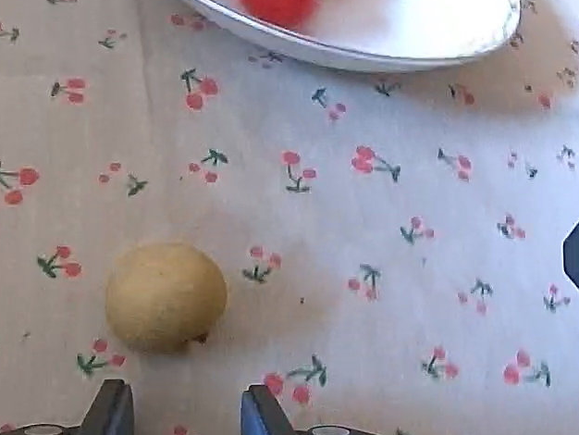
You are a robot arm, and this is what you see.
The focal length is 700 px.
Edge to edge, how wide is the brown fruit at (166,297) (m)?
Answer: 0.031
